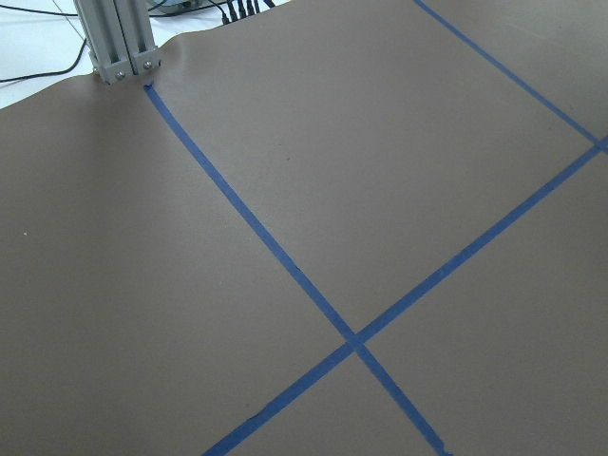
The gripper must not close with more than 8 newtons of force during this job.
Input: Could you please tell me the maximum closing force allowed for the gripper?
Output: The maximum closing force allowed is 8 newtons.
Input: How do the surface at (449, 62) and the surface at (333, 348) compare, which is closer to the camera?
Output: surface at (333, 348)
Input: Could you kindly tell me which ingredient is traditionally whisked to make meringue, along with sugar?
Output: Egg whites
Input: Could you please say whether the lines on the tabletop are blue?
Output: Yes, they are
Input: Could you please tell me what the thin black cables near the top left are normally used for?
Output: Carrying power or signals
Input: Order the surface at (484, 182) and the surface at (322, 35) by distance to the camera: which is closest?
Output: surface at (484, 182)
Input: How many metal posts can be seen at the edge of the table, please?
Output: One
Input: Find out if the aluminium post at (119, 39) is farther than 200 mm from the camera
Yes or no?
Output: yes
